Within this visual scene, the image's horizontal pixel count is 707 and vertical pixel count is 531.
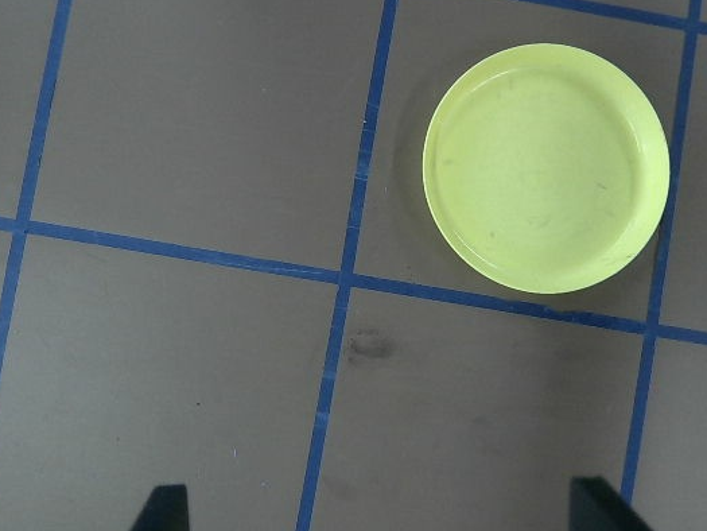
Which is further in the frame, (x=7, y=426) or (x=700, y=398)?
(x=700, y=398)

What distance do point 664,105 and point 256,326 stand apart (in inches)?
14.03

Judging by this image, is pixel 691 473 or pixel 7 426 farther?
pixel 691 473

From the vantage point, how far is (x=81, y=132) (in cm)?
45.7

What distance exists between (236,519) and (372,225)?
0.241 m

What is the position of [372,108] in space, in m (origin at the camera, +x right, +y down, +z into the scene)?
(0.014, -0.119, 0.473)

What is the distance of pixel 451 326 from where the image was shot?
1.553 ft

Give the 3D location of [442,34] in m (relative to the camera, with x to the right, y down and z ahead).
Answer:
(0.068, -0.177, 0.478)

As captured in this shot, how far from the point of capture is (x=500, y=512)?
47.3 cm

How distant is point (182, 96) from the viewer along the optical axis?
1.518ft

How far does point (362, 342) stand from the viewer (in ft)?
1.537

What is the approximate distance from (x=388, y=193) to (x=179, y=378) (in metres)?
0.208

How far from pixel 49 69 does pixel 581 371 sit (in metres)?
0.461

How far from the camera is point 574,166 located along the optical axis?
47.9cm

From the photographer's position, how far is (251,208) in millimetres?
465

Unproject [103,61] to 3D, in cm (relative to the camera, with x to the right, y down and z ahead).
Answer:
(-18.8, -15.3, 45.9)

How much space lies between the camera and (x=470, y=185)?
1.553 ft

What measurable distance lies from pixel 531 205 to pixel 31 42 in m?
0.395

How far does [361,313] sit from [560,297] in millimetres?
152

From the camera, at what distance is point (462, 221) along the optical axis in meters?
0.471
